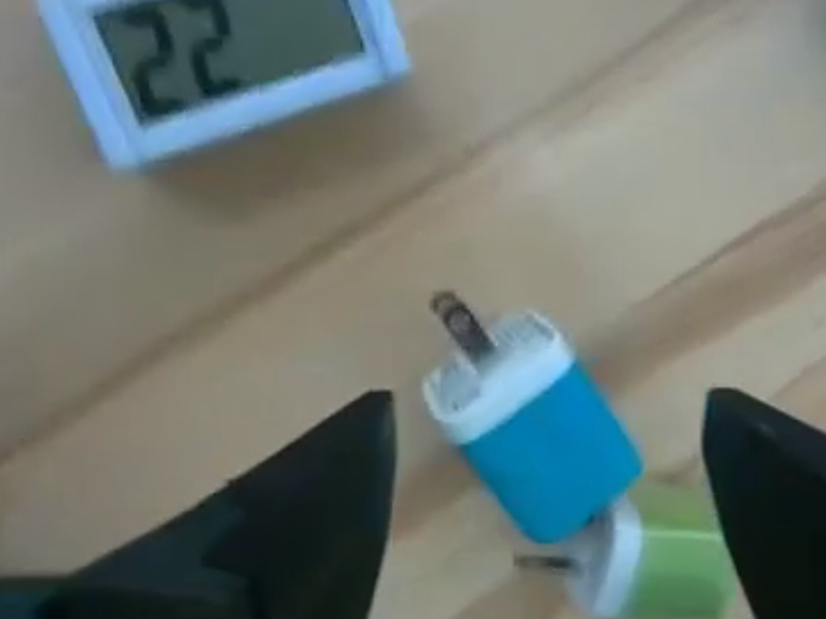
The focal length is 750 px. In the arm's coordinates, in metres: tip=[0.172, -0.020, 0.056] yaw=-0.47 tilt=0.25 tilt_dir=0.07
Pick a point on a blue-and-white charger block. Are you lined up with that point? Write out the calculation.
Blue-and-white charger block: pixel (528, 427)
Going straight down, the gripper lands at: (465, 304)
Offset right in the picture ≈ 0.009 m
Offset up in the picture ≈ -0.021 m
Picture right, in the arm's axes = (cos(yaw), sin(yaw)) = (cos(-0.47), sin(-0.47)) = (0.892, -0.453)
Picture up, in the arm's axes = (-sin(yaw), cos(yaw)) = (0.453, 0.892)
Move = offset right × picture right + offset up × picture up = 0.009 × (0.892, -0.453) + (-0.021) × (0.453, 0.892) = (-0.001, -0.023) m
Goal = tip + move = (0.172, -0.020) + (-0.001, -0.023) = (0.171, -0.043) m
Length of the move = √((-0.001)² + (-0.023)²) = 0.023 m
Lined up (within 0.02 m)? 0.023 ≥ 0.02, so no
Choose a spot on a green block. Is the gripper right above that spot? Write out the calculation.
Green block: pixel (657, 562)
Going straight down, the gripper lands at: (465, 304)
Offset right in the picture ≈ 0.042 m
Offset up in the picture ≈ -0.061 m
Picture right, in the arm's axes = (cos(yaw), sin(yaw)) = (cos(-0.47), sin(-0.47)) = (0.892, -0.453)
Picture up, in the arm's axes = (-sin(yaw), cos(yaw)) = (0.453, 0.892)
Move = offset right × picture right + offset up × picture up = 0.042 × (0.892, -0.453) + (-0.061) × (0.453, 0.892) = (0.010, -0.073) m
Goal = tip + move = (0.172, -0.020) + (0.010, -0.073) = (0.182, -0.093) m
Length of the move = √(0.010² + (-0.073)²) = 0.074 m
Lined up (within 0.02 m)? 0.074 ≥ 0.02, so no
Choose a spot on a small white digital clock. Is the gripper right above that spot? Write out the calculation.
Small white digital clock: pixel (226, 28)
Going straight down, the gripper lands at: (465, 304)
Offset right in the picture ≈ -0.050 m
Offset up in the picture ≈ 0.061 m
Picture right, in the arm's axes = (cos(yaw), sin(yaw)) = (cos(-0.47), sin(-0.47)) = (0.892, -0.453)
Picture up, in the arm's axes = (-sin(yaw), cos(yaw)) = (0.453, 0.892)
Move = offset right × picture right + offset up × picture up = -0.050 × (0.892, -0.453) + 0.061 × (0.453, 0.892) = (-0.017, 0.077) m
Goal = tip + move = (0.172, -0.020) + (-0.017, 0.077) = (0.155, 0.057) m
Length of the move = √((-0.017)² + 0.077²) = 0.079 m
Lined up (within 0.02 m)? 0.079 ≥ 0.02, so no
